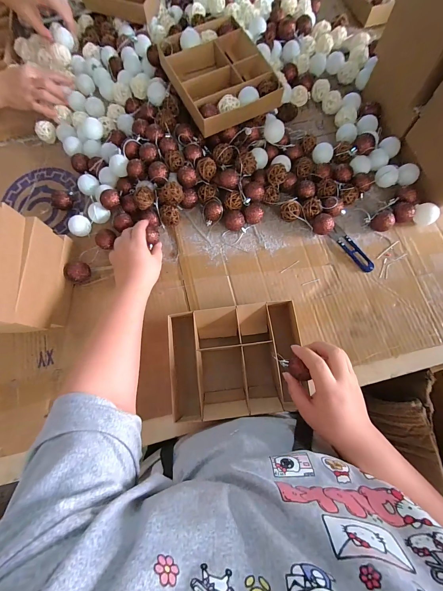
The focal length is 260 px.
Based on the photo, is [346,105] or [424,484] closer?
[424,484]

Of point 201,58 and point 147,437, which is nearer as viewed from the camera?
point 147,437

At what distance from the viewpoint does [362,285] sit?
0.474 m

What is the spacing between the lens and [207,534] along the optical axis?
0.667 ft

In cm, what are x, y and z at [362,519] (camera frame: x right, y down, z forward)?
(11.9, 18.7, 22.1)

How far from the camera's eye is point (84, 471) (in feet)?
0.733

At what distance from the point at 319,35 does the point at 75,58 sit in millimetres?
562

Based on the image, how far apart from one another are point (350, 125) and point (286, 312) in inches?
16.56

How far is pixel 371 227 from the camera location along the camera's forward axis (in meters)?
0.502

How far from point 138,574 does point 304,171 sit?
585 mm

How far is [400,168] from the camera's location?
506 millimetres

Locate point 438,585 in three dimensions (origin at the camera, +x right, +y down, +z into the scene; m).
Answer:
(0.147, 0.196, 0.178)

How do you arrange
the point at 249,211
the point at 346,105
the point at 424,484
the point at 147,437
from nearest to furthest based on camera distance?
the point at 424,484 < the point at 147,437 < the point at 249,211 < the point at 346,105

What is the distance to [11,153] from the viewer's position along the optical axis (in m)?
0.595

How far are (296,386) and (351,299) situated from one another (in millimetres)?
215

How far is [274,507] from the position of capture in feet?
0.768

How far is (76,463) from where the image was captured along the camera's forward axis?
0.738 feet

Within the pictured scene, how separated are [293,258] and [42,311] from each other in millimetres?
434

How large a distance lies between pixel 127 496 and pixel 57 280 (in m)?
0.364

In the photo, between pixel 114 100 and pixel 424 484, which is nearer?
pixel 424 484

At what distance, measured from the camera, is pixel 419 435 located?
16.73 inches

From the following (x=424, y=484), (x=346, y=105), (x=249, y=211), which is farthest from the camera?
(x=346, y=105)

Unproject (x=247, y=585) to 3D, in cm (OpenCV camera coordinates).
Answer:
(1.8, 19.6, 17.8)
